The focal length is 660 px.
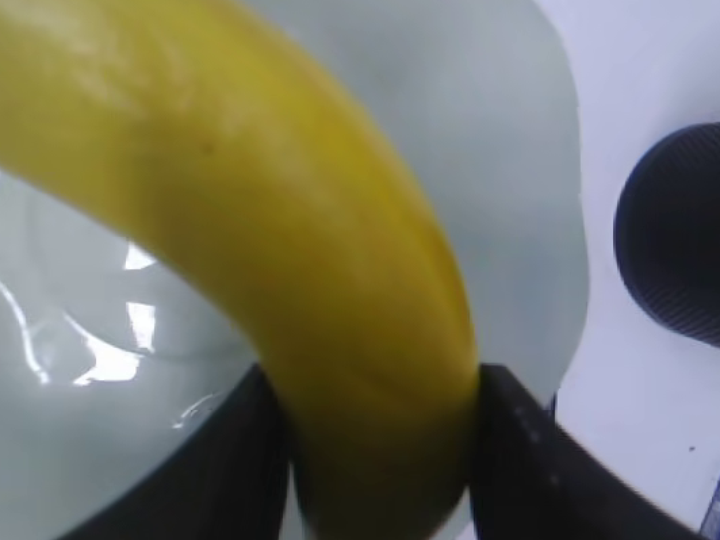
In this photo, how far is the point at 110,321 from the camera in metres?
0.216

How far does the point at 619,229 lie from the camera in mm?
243

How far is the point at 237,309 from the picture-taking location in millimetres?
89

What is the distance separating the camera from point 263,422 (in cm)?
9.7

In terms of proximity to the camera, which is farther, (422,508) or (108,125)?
(422,508)

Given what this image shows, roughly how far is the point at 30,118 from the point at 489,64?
143mm

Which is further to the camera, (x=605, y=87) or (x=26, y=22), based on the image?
(x=605, y=87)

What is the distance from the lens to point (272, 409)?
10.2 cm

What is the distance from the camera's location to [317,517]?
0.375 feet

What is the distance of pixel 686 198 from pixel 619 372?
7.5cm

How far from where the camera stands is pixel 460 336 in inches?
3.92

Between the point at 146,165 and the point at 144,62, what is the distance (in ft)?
0.038

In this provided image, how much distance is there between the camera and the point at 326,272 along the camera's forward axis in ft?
0.278

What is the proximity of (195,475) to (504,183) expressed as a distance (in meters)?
0.141

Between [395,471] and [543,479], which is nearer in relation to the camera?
[543,479]

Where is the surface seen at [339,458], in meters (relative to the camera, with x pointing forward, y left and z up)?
(0.103, 0.003, -0.028)

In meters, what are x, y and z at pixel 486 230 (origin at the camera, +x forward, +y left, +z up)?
(0.204, -0.039, 0.012)

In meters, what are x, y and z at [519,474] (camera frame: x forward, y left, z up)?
(0.088, -0.021, -0.026)

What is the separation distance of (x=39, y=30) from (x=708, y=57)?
24.9cm

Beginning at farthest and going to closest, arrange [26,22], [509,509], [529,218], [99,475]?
[99,475], [529,218], [509,509], [26,22]

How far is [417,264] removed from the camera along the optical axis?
90mm

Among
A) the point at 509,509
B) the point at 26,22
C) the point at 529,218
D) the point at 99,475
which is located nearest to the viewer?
the point at 26,22
